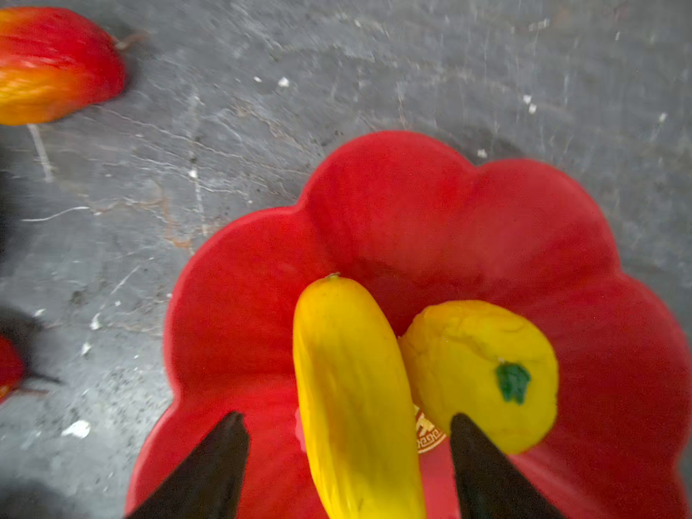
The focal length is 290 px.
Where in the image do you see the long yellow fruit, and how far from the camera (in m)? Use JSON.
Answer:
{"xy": [351, 368], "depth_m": 0.120}

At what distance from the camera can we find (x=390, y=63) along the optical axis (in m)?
0.193

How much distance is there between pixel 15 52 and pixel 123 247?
0.091 metres

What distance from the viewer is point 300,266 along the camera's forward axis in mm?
148

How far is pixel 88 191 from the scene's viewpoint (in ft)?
0.548

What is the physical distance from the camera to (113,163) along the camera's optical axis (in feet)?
0.557

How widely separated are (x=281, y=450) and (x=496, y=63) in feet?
0.876

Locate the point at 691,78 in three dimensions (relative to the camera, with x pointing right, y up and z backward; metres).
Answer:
(0.267, 0.131, -0.217)

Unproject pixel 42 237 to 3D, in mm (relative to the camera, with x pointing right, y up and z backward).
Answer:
(-165, 12, -163)

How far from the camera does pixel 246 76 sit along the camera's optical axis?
182 millimetres

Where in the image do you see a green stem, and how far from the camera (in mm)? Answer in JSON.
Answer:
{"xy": [514, 382], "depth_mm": 113}

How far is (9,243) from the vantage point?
16.1 centimetres

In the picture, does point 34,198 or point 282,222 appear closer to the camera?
point 282,222

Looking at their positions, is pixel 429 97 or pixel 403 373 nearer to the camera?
pixel 403 373

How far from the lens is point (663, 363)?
140 mm

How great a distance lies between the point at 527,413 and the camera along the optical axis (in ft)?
0.370

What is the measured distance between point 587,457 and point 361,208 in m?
0.173

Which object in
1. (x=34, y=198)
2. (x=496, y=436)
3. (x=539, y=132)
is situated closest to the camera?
(x=496, y=436)

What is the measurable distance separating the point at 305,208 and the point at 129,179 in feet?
0.377

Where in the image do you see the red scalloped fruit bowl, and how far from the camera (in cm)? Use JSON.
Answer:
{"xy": [398, 189], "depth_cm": 14.7}
